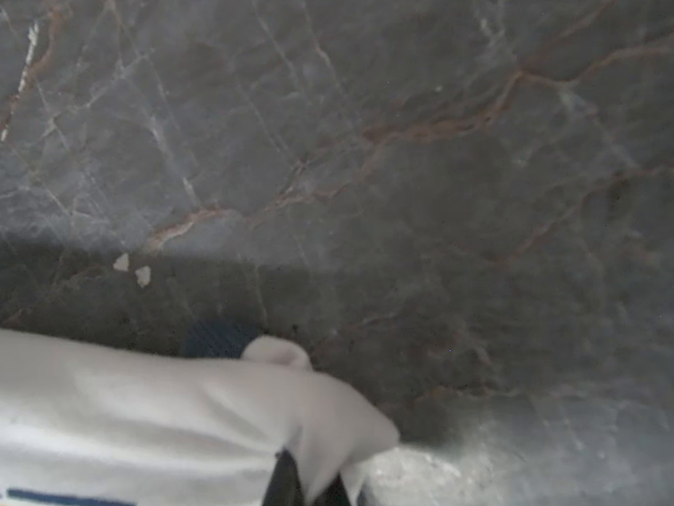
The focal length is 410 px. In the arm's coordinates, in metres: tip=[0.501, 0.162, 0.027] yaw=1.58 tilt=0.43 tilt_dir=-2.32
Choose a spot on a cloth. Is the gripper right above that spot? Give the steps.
Cloth: at (7, 466)
Going straight down, the gripper lands at: (319, 439)
Gap right in the image: about -0.084 m
Gap up in the image: about -0.012 m
Image right, in the arm's axes = (cos(yaw), sin(yaw)) = (cos(1.58), sin(1.58)) = (-0.009, 1.000)
Image up, in the arm's axes = (-sin(yaw), cos(yaw)) = (-1.000, -0.009)
Move = gap right * image right + gap up * image up = -0.084 * (-0.009, 1.000) + (-0.012) * (-1.000, -0.009) = (0.013, -0.084) m
Target = tip + move = (0.501, 0.162) + (0.013, -0.084) = (0.514, 0.078) m
Length of the move = sqrt(0.013^2 + (-0.084)^2) = 0.085 m
Lined up (within 0.02 m)? 0.085 >= 0.02, so no
